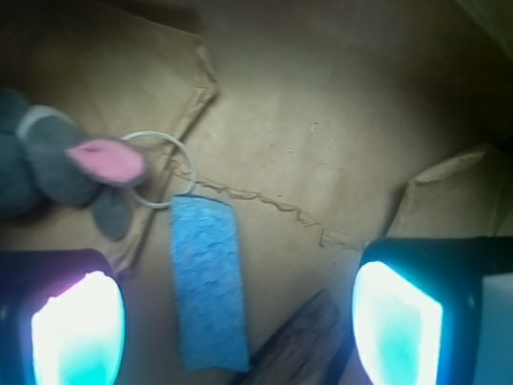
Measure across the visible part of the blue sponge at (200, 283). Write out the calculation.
Real size ~ 2.5 cm
Opposite edges: (174, 286), (242, 280)
Size in the image = sqrt((242 - 174)**2 + (286 - 280)**2) = 68 px
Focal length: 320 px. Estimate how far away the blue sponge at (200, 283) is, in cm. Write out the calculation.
Depth = focal length * real size / size in the image = 320 * 2.5 / 68 = 11.8 cm
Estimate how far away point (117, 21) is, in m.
0.143
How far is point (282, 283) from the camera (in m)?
0.135
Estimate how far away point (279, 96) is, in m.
0.143
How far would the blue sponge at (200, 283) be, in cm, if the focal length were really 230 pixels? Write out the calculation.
Depth = focal length * real size / size in the image = 230 * 2.5 / 68 = 8.5 cm
